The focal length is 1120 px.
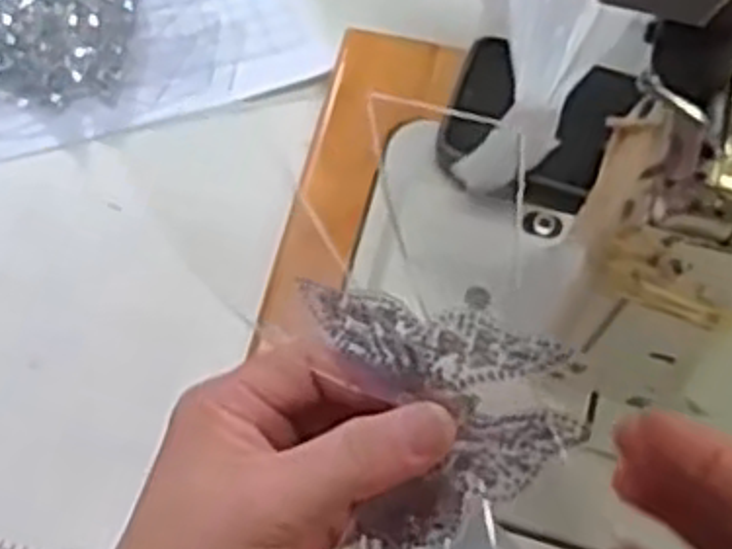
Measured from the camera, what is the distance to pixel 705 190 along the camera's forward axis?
335 millimetres

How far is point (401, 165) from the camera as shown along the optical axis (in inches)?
20.80

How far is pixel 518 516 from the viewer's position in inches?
17.48

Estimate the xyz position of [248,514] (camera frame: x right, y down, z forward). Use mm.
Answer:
(-32, 65, 308)

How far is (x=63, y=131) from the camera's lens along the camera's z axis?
553 millimetres

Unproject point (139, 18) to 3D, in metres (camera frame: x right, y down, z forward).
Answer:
(-0.122, -0.137, 0.589)

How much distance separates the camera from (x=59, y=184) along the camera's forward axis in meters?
0.536

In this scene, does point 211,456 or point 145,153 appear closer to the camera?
point 211,456

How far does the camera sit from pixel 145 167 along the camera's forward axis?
54.2 cm

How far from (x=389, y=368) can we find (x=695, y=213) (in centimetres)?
10.1

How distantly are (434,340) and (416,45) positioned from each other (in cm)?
27.1

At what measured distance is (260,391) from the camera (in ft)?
1.109

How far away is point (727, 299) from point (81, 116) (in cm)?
32.8

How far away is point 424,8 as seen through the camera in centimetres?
61.0

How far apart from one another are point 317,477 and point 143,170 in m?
0.268

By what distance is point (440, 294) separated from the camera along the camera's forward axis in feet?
1.647

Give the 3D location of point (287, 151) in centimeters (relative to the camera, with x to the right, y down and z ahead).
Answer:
(-3.9, -6.0, 54.4)

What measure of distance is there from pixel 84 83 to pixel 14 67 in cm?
3.7

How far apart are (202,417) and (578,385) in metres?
0.186
